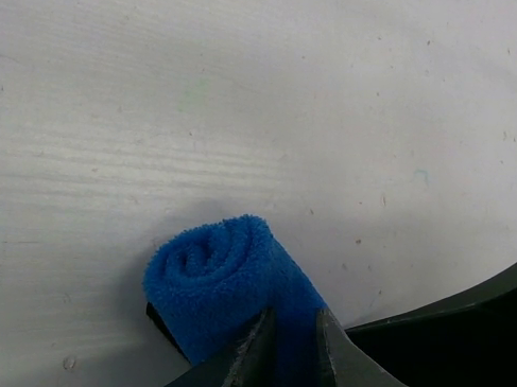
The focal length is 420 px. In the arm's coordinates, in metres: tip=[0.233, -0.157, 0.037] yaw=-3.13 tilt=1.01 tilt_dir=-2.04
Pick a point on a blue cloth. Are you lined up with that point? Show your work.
Blue cloth: at (210, 279)
Where the gripper would land if it went straight down: (294, 314)
Error right in the image ≈ -0.034 m
Error up in the image ≈ 0.014 m
Image right, in the arm's axes = (cos(yaw), sin(yaw)) = (cos(-3.13), sin(-3.13)) = (-1.000, -0.012)
Image up, in the arm's axes = (-sin(yaw), cos(yaw)) = (0.012, -1.000)
Move = error right * image right + error up * image up = -0.034 * (-1.000, -0.012) + 0.014 * (0.012, -1.000) = (0.034, -0.014) m
New position = tip + move = (0.233, -0.157) + (0.034, -0.014) = (0.267, -0.171) m
Length of the move = sqrt(0.034^2 + (-0.014)^2) = 0.037 m
Lined up (within 0.02 m)? 0.037 >= 0.02, so no
